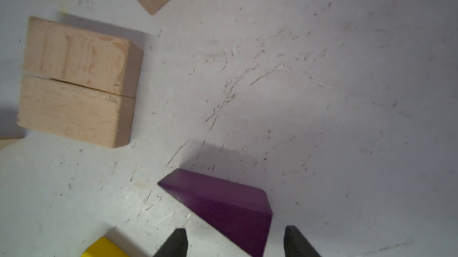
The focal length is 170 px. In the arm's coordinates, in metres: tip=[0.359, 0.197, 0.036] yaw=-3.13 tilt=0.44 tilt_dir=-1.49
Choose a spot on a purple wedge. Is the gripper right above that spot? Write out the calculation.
Purple wedge: at (224, 208)
Where the gripper would land: (235, 237)
Gap right in the image ≈ -0.005 m
Gap up in the image ≈ 0.019 m
Image right, in the arm's axes = (cos(yaw), sin(yaw)) = (cos(-3.13), sin(-3.13)) = (-1.000, -0.012)
Image up, in the arm's axes = (-sin(yaw), cos(yaw)) = (0.012, -1.000)
Move = gap right · image right + gap up · image up = -0.005 · (-1.000, -0.012) + 0.019 · (0.012, -1.000) = (0.005, -0.019) m
Target = tip + move = (0.359, 0.197) + (0.005, -0.019) = (0.364, 0.178) m
Length of the move = √(0.005² + (-0.019)²) = 0.01965 m
Lined up (within 0.02 m)? 0.01965 < 0.02, so yes
